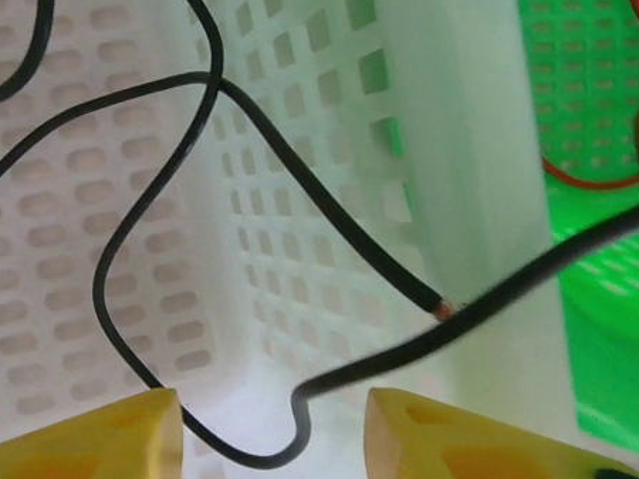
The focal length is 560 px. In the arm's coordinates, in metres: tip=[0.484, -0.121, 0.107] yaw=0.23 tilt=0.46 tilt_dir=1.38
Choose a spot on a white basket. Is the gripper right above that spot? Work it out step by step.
White basket: at (239, 292)
Going straight down, the gripper lands at: (223, 320)
Offset right in the picture ≈ 0.004 m
Offset up in the picture ≈ 0.009 m
Picture right, in the arm's axes = (cos(yaw), sin(yaw)) = (cos(0.23), sin(0.23)) = (0.974, 0.228)
Picture up, in the arm's axes = (-sin(yaw), cos(yaw)) = (-0.228, 0.974)
Move = offset right × picture right + offset up × picture up = 0.004 × (0.974, 0.228) + 0.009 × (-0.228, 0.974) = (0.002, 0.010) m
Goal = tip + move = (0.484, -0.121) + (0.002, 0.010) = (0.486, -0.111) m
Distance to move = √(0.002² + 0.010²) = 0.010 m
Lined up (within 0.02 m)? 0.010 < 0.02, so yes
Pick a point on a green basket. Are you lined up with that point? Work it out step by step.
Green basket: at (567, 14)
Going straight down, the gripper lands at: (223, 320)
Offset right in the picture ≈ 0.117 m
Offset up in the picture ≈ 0.095 m
Picture right, in the arm's axes = (cos(yaw), sin(yaw)) = (cos(0.23), sin(0.23)) = (0.974, 0.228)
Picture up, in the arm's axes = (-sin(yaw), cos(yaw)) = (-0.228, 0.974)
Move = offset right × picture right + offset up × picture up = 0.117 × (0.974, 0.228) + 0.095 × (-0.228, 0.974) = (0.092, 0.119) m
Goal = tip + move = (0.484, -0.121) + (0.092, 0.119) = (0.576, -0.002) m
Distance to move = √(0.092² + 0.119²) = 0.150 m
Lined up (within 0.02 m)? 0.150 ≥ 0.02, so no
